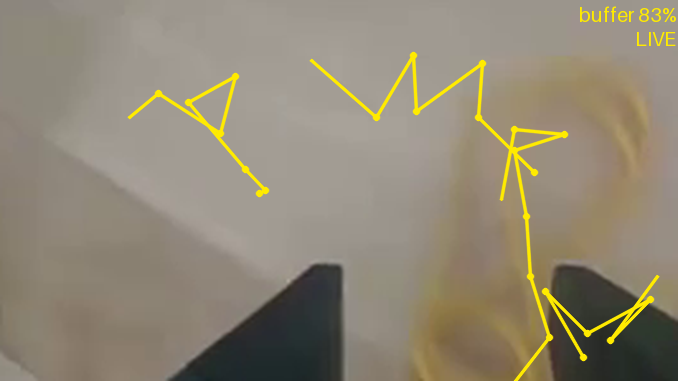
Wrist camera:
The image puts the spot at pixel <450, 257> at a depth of 177 millimeters.
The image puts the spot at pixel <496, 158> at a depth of 177 millimeters.
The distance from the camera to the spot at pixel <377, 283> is 179 millimeters.
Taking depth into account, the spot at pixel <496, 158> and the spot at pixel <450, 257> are 23 millimeters apart.
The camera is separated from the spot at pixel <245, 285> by 184 millimeters.
